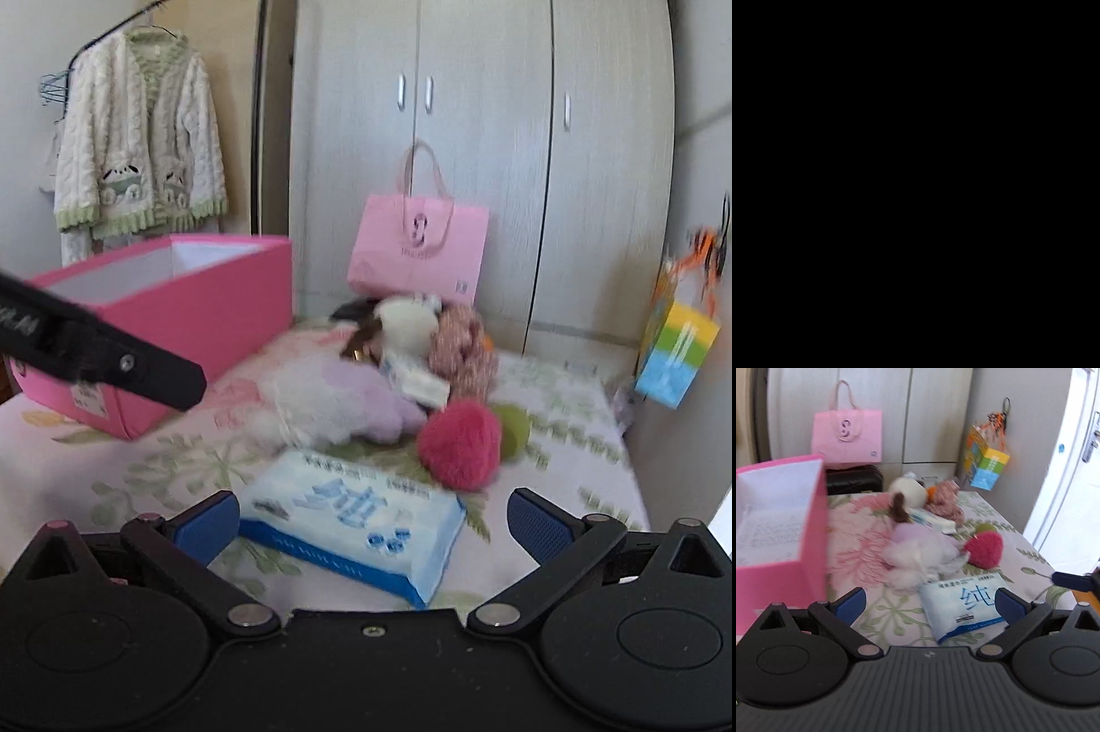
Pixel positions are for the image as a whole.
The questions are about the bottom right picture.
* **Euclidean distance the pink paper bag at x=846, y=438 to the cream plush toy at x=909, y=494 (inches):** 24.9
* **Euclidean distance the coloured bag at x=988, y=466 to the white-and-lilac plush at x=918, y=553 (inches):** 27.3
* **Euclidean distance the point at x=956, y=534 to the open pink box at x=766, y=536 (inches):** 13.7
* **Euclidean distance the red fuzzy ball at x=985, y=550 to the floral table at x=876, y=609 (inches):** 6.7
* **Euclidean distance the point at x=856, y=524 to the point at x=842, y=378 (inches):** 32.2
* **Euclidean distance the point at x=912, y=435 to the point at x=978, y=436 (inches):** 14.3
